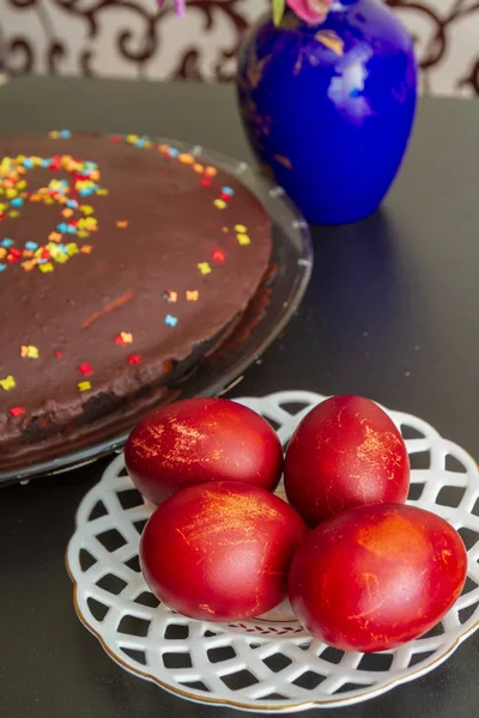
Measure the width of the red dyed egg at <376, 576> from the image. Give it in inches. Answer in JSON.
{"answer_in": 1.7}
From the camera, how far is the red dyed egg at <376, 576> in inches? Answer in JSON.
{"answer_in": 15.1}
